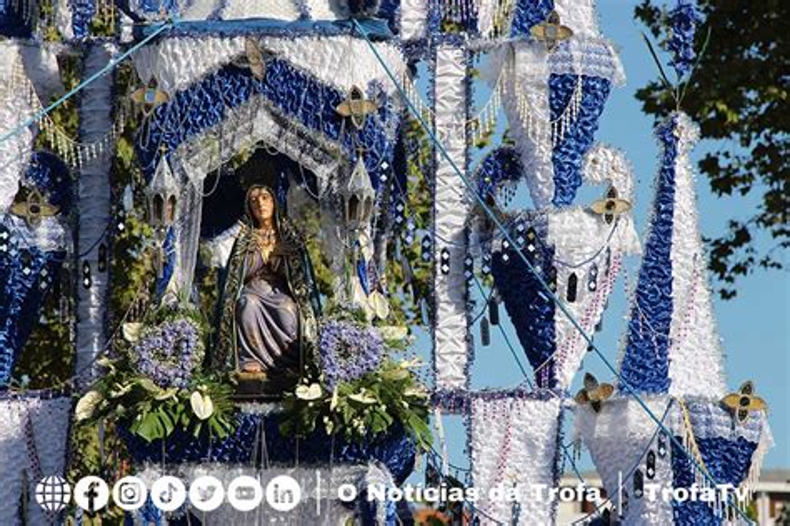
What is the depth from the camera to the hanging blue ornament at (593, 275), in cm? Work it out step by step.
Edges: (594, 262), (591, 291)
Physical size parallel to the image plane ≈ 24.6 cm
Size in the image = √((594 − 591)² + (291 − 262)²) = 29 px
Focal length ≈ 2990 px
Distance from the camera = focal length × physical size ÷ size in the image = 2990 × 24.6 ÷ 29 = 2536.3 cm
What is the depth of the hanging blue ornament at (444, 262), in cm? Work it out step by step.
Edges: (445, 247), (445, 274)
Physical size parallel to the image plane ≈ 24.0 cm
Size in the image = 274 − 247 = 27 px
Distance from the camera = focal length × physical size ÷ size in the image = 2990 × 24.0 ÷ 27 = 2657.8 cm
